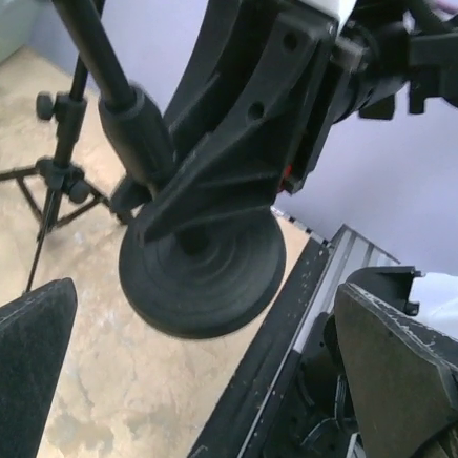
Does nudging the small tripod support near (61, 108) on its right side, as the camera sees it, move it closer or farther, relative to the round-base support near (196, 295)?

Farther.

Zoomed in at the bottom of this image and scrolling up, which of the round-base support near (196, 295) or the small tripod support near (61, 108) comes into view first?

The round-base support.

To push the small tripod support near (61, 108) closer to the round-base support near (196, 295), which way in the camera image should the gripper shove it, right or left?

Right.

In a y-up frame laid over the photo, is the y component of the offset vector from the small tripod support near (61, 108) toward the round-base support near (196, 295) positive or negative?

Negative.

